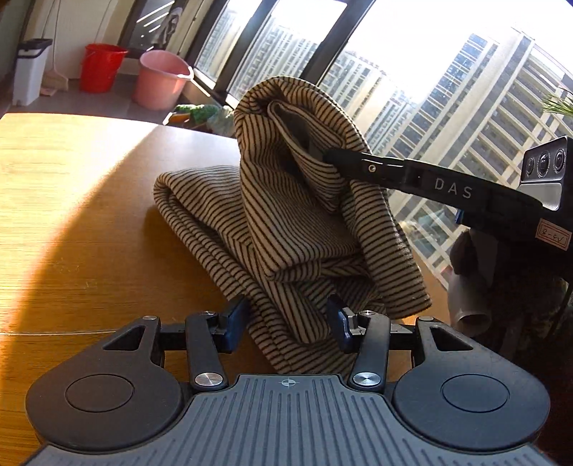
How far does point (x=266, y=22) sit from point (x=191, y=33) (cm)? 80.3
Work out how far point (x=191, y=33) is from the camera's viewpoint. [cm] 167.6
In this photo, does point (x=314, y=67) lie less than 50 centimeters from the point the shot was taken from? No.
Hey, which is nearer the camera, point (x=266, y=22) or point (x=55, y=223)? point (x=55, y=223)
Looking at this photo, what's the depth of point (x=386, y=19) (cm)? 88.3
Which one is farther, camera-wise: point (x=194, y=321) or point (x=126, y=108)? point (x=126, y=108)
